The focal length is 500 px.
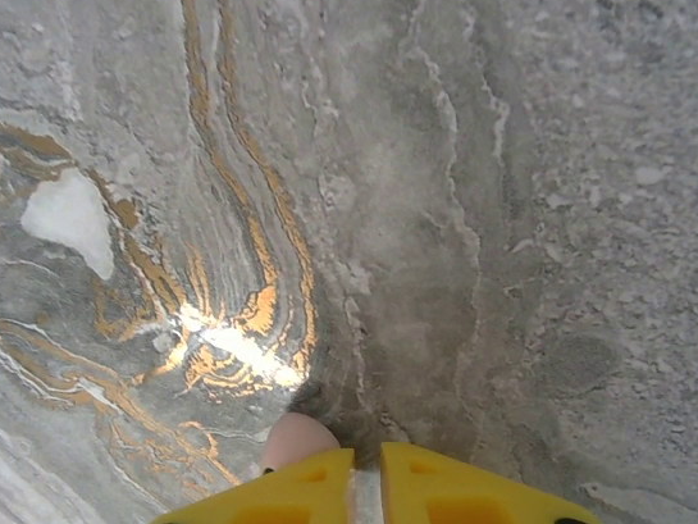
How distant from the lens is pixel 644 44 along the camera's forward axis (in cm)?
7.1

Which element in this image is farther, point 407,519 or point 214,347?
point 214,347

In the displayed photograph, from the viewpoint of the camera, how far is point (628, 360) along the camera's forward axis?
0.266ft

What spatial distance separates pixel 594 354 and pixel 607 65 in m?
0.045

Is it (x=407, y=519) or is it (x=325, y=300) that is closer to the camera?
(x=407, y=519)

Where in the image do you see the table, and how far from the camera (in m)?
(564,162), 0.077 m

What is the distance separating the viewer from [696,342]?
0.078 meters

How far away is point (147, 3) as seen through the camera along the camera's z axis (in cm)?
8.5

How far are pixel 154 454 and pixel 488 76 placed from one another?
10.0 cm

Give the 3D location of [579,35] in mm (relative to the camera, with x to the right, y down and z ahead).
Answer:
(34, -33, 72)

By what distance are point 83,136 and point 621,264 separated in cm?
9.7

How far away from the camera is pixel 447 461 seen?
8.0cm

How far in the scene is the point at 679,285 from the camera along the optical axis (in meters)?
0.077

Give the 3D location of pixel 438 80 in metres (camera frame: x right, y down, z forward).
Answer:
(0.014, -0.028, 0.078)

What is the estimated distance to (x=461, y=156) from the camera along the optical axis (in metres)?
0.080

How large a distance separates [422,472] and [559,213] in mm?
47

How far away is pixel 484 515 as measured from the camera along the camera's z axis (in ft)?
0.229
